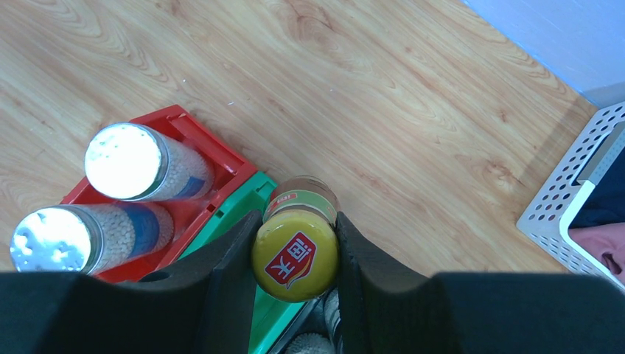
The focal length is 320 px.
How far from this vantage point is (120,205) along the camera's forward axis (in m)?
0.293

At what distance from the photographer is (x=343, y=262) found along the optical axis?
0.280 feet

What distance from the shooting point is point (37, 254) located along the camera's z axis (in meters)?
0.223

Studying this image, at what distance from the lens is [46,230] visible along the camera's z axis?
0.738ft

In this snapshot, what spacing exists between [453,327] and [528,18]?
469 mm

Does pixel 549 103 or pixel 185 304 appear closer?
pixel 185 304

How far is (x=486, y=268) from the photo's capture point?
0.390 metres

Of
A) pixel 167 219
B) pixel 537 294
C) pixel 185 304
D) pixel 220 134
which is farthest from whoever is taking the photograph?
pixel 220 134

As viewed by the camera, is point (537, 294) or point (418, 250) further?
point (418, 250)

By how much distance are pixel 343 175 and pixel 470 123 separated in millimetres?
176

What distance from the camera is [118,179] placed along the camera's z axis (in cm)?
23.0

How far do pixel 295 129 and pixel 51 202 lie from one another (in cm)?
30.4

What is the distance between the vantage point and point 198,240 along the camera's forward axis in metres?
0.303

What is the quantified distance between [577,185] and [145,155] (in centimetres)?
42.7

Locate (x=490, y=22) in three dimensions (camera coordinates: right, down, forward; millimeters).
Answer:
(236, -199, 410)

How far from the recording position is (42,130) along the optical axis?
0.377m

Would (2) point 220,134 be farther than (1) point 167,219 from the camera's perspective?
Yes

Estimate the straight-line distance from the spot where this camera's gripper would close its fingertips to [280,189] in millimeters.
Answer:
15

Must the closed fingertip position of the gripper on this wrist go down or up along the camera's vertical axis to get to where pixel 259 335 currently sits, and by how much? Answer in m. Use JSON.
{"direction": "down", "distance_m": 0.143}

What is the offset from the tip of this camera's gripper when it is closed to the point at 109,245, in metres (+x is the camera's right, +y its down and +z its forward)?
(-0.152, 0.037, 0.099)

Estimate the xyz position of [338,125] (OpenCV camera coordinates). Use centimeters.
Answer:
(3.6, -6.1, 39.4)

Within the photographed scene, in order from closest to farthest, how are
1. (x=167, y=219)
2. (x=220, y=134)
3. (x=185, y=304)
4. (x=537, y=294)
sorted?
1. (x=537, y=294)
2. (x=185, y=304)
3. (x=167, y=219)
4. (x=220, y=134)

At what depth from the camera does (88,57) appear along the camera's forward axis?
1.265 feet

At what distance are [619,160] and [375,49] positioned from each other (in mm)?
300

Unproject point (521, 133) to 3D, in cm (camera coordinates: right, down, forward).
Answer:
(27.2, -5.4, 40.4)

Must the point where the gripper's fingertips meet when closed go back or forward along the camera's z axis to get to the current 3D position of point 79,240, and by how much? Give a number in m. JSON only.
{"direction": "forward", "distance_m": 0.077}

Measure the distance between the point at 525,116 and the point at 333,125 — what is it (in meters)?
0.250
